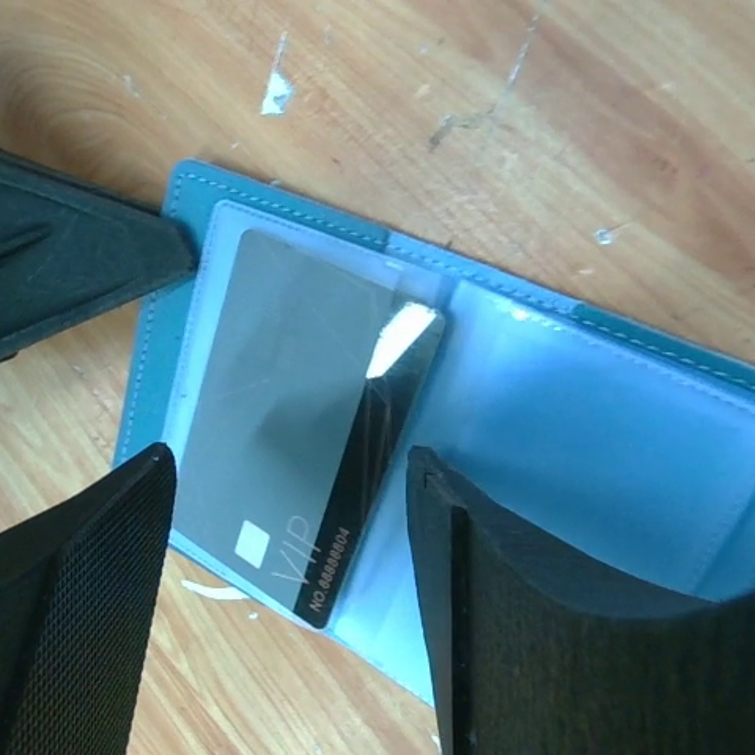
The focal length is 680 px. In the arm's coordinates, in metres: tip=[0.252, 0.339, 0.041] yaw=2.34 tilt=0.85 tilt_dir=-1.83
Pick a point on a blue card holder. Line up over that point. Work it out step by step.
Blue card holder: pixel (724, 475)
Going straight down, the gripper lands at: (321, 448)
Offset right in the picture: about 0.082 m
Offset up in the picture: about 0.006 m, after correcting for the viewing angle (in raw pixels, the point is below the landing spot)
Picture right, in the arm's axes = (cos(yaw), sin(yaw)) = (cos(2.34), sin(2.34)) = (-0.696, 0.718)
Picture up, in the arm's axes = (-sin(yaw), cos(yaw)) = (-0.718, -0.696)
Move = offset right * picture right + offset up * picture up = 0.082 * (-0.696, 0.718) + 0.006 * (-0.718, -0.696) = (-0.061, 0.055) m
New position = tip + move = (0.252, 0.339) + (-0.061, 0.055) = (0.191, 0.394) m
Length of the move = sqrt((-0.061)^2 + 0.055^2) = 0.082 m
Lined up to begin with (within 0.02 m)? 0.082 >= 0.02, so no
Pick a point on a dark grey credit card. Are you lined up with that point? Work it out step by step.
Dark grey credit card: pixel (326, 345)
Going straight down, the gripper lands at: (321, 448)
Offset right in the picture: about 0.001 m
Offset up in the picture: about 0.024 m
Picture right, in the arm's axes = (cos(yaw), sin(yaw)) = (cos(2.34), sin(2.34)) = (-0.696, 0.718)
Picture up, in the arm's axes = (-sin(yaw), cos(yaw)) = (-0.718, -0.696)
Move = offset right * picture right + offset up * picture up = 0.001 * (-0.696, 0.718) + 0.024 * (-0.718, -0.696) = (-0.018, -0.016) m
New position = tip + move = (0.252, 0.339) + (-0.018, -0.016) = (0.234, 0.323) m
Length of the move = sqrt((-0.018)^2 + (-0.016)^2) = 0.024 m
Lined up (within 0.02 m)? 0.024 >= 0.02, so no
